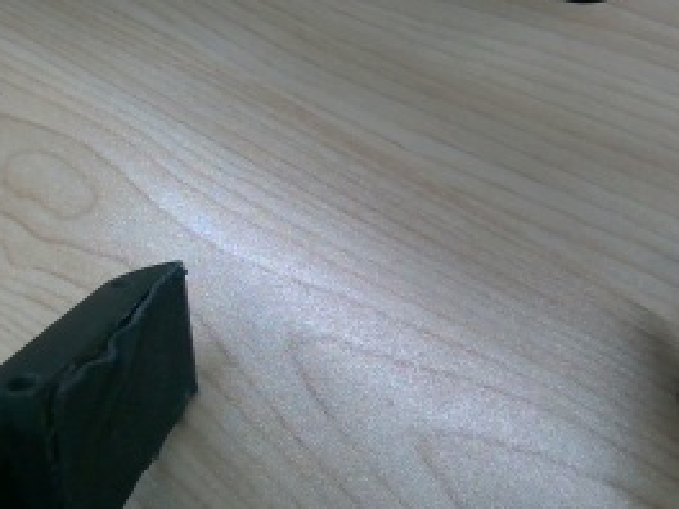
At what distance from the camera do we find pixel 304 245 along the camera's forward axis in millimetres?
112

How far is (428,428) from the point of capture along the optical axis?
9.4 cm

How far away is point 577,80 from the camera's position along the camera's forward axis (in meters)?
0.127

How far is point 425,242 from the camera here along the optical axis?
0.110 metres

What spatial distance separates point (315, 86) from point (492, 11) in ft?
0.167

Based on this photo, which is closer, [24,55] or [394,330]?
[394,330]

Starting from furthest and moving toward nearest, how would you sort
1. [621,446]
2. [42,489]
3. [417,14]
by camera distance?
[417,14] > [621,446] > [42,489]

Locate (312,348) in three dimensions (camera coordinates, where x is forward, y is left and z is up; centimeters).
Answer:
(10.2, 0.5, -1.7)

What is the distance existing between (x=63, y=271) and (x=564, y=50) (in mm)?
122

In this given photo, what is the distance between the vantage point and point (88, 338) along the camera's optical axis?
0.209ft

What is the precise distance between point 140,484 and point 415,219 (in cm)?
6.8

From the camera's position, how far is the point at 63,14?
0.495 ft

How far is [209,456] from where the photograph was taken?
3.75 inches

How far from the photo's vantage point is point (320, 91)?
5.17 inches

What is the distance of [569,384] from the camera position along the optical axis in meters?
0.095

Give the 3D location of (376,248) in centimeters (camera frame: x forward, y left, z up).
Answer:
(11.1, -0.8, 0.1)

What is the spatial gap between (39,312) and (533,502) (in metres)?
0.095

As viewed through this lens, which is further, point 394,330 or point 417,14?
point 417,14

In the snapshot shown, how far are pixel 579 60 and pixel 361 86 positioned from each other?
53mm

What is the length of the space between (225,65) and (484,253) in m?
0.078

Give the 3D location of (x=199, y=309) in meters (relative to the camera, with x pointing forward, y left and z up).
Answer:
(0.108, 0.026, -0.010)

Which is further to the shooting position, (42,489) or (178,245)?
(178,245)

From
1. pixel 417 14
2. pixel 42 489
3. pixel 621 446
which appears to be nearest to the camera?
pixel 42 489
